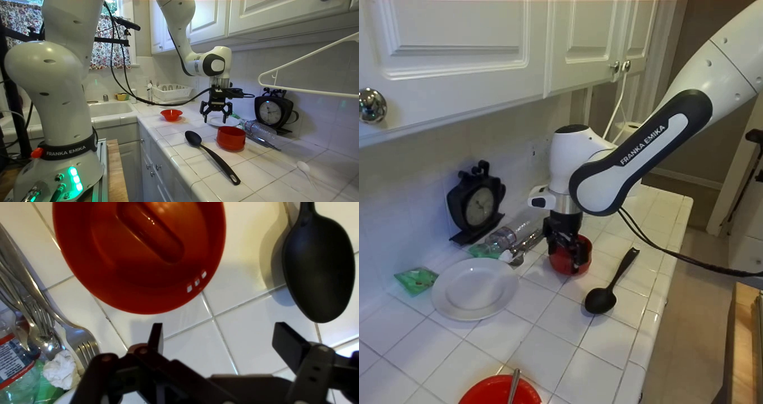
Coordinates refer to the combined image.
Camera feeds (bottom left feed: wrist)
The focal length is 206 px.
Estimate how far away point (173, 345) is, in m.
0.255
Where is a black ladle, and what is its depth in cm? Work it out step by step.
Pixel: (320, 269)
Edge pixels: (318, 214), (318, 323)
Size in pixels = 323 - 214 = 109 px
True size ~ 10.7 cm
Depth = focal length * true size / size in pixels = 206 * 10.7 / 109 = 20.2 cm
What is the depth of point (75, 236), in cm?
18.3
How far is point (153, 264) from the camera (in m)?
0.218
